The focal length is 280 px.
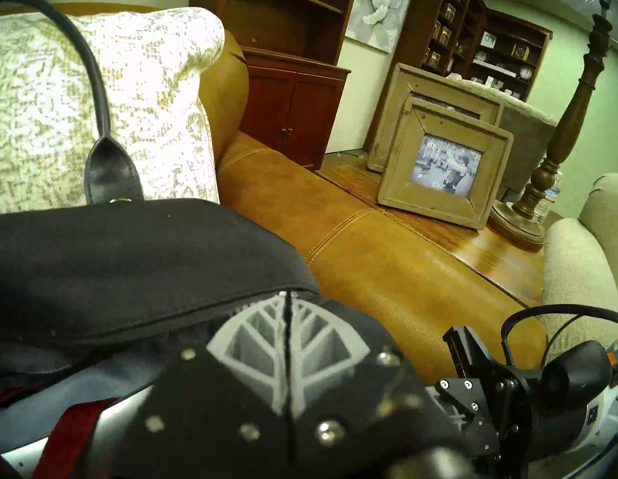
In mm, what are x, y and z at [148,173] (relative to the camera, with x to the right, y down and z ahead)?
(-134, -55, 212)

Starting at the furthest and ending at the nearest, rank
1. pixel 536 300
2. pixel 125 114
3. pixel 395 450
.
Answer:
1. pixel 536 300
2. pixel 125 114
3. pixel 395 450

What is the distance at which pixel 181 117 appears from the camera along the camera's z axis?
0.791 feet

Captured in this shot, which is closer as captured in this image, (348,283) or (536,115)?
(348,283)

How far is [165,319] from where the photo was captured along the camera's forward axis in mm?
111

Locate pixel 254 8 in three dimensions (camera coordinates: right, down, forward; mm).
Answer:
(-292, -1298, 1332)

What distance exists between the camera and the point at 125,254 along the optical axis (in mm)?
115

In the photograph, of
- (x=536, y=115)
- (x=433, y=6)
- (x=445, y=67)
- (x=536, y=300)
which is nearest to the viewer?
(x=536, y=300)

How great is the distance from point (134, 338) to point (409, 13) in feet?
10.895

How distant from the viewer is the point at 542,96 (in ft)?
9.788

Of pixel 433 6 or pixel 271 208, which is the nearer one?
pixel 271 208

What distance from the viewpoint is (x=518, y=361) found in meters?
0.305

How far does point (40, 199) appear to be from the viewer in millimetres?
154

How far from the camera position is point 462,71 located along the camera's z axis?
3387 millimetres

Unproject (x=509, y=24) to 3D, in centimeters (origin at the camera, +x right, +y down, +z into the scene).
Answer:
(267.3, -276.0, 283.5)

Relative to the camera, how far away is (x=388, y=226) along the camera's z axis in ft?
1.548

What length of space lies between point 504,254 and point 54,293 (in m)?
0.788

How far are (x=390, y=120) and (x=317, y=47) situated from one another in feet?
4.329

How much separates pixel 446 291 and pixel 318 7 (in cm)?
180.5

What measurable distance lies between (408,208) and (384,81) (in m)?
2.701

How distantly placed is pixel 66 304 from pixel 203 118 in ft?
0.851

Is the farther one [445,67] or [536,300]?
[445,67]

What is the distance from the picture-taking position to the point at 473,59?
3.348m
